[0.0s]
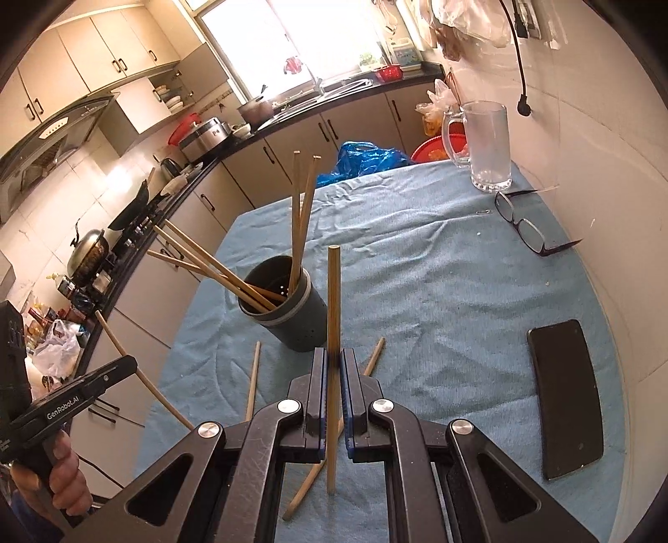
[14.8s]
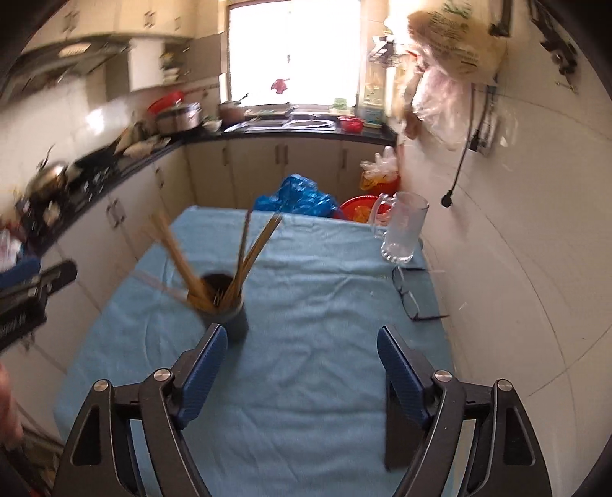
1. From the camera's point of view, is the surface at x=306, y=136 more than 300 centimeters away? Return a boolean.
False
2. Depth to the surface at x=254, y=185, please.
154.9 centimeters
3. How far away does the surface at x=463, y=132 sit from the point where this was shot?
43.9 centimeters
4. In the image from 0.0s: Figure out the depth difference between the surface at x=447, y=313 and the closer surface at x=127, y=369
10.4 centimeters
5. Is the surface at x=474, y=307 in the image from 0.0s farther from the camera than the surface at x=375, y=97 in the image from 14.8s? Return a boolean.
False
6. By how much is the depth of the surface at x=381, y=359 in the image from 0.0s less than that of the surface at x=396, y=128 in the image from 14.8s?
90.6 centimeters
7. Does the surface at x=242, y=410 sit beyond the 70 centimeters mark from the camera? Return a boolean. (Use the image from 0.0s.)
False
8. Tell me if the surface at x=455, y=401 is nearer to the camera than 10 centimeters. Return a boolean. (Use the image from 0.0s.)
False
